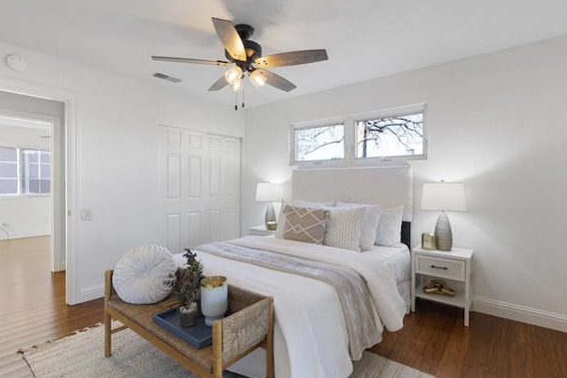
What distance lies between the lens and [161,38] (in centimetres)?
250

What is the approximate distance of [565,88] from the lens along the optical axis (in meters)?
2.54

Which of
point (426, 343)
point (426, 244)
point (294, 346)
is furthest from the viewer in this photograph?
point (426, 244)

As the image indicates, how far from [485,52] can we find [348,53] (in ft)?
4.29

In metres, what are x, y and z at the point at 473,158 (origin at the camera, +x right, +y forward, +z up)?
(1.90, 2.95, 0.31)

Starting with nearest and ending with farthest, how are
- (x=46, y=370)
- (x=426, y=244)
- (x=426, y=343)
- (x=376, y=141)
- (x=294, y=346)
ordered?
1. (x=294, y=346)
2. (x=46, y=370)
3. (x=426, y=343)
4. (x=426, y=244)
5. (x=376, y=141)

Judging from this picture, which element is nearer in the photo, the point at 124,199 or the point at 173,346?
the point at 173,346

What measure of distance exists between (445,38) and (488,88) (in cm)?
73

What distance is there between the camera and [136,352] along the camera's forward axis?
2.12 m

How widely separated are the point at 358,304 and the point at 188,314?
3.55 ft

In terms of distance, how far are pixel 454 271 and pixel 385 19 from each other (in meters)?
2.24

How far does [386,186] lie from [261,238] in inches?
62.2

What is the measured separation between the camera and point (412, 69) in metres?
3.24

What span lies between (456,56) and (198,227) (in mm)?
3811

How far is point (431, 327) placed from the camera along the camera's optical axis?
2.61 meters

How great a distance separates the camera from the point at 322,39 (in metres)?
2.56

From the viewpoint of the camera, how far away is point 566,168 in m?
2.54

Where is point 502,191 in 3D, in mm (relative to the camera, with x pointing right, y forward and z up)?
(2071, 2804, -27)

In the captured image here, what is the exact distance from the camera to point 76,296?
9.80 ft

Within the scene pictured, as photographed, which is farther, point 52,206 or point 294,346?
point 52,206

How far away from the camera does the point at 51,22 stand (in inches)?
88.1

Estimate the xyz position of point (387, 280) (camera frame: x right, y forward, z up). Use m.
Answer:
(0.78, 2.19, -0.68)

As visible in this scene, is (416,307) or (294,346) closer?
(294,346)
